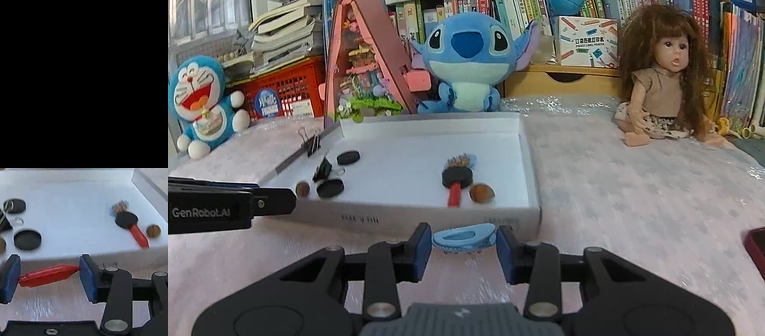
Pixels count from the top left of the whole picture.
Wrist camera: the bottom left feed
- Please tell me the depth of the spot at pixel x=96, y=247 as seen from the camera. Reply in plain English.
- The spot at pixel x=96, y=247 sits about 285 millimetres away.
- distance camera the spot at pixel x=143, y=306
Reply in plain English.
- The camera is 229 millimetres from the spot at pixel x=143, y=306.
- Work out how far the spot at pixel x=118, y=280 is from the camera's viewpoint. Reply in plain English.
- I'd say 96 millimetres.
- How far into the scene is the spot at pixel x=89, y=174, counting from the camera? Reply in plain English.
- Maybe 406 millimetres.
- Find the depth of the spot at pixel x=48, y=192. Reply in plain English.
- I'd estimate 361 millimetres.
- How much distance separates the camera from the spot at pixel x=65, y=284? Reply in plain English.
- I'd estimate 235 millimetres.
